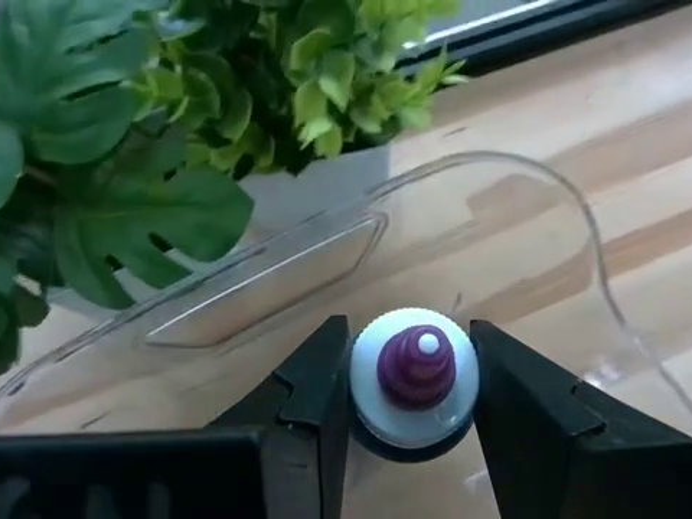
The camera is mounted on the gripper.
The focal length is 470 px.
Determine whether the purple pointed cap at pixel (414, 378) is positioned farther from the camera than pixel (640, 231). nope
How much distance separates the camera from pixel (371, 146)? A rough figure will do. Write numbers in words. eighteen centimetres
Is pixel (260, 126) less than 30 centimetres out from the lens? yep
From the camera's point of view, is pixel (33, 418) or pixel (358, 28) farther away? pixel (33, 418)
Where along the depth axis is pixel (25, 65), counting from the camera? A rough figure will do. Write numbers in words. twelve centimetres
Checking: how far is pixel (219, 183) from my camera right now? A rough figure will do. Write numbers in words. fourteen centimetres
